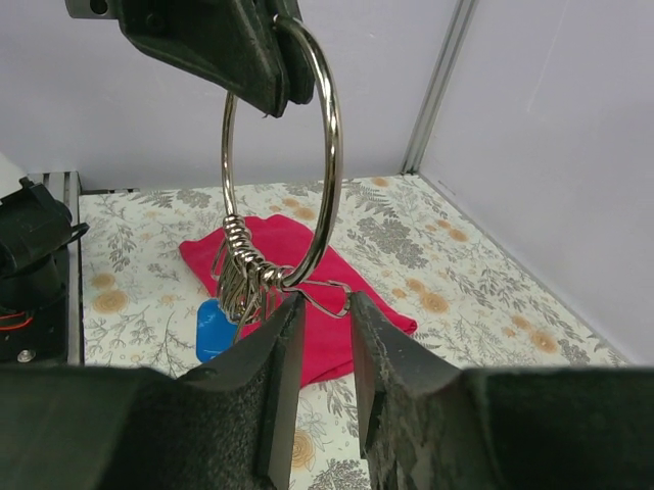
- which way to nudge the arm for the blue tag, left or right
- left
